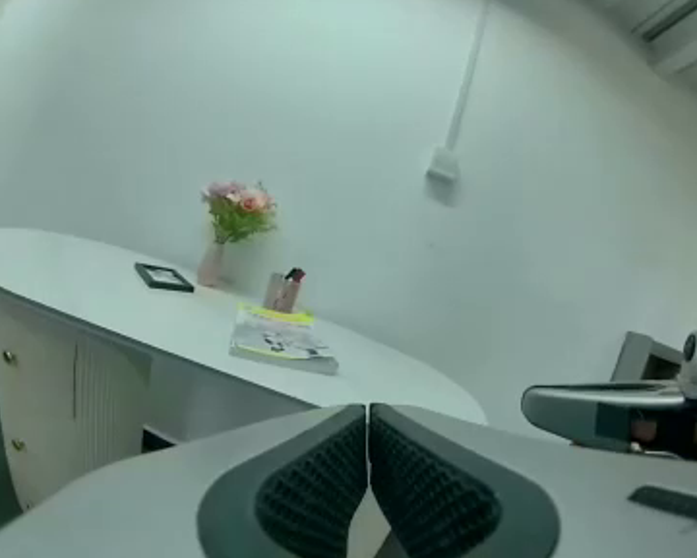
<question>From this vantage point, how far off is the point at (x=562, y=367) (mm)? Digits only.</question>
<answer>968</answer>
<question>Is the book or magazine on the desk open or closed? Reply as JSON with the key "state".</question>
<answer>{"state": "closed"}</answer>
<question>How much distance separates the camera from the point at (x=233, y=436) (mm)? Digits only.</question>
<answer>82</answer>
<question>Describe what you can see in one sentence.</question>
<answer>Beyond the dark gripper fingers, a white desk against a plain wall holds a vase of pink flowers, a small dark frame lying flat, a thick book or magazine and a small holder with something dark sticking out of it.</answer>
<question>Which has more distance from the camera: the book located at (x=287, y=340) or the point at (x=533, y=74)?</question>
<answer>point at (x=533, y=74)</answer>
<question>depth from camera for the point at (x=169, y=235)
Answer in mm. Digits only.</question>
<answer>916</answer>
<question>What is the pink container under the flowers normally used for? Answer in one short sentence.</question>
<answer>It is a vase, used for holding and displaying flowers.</answer>
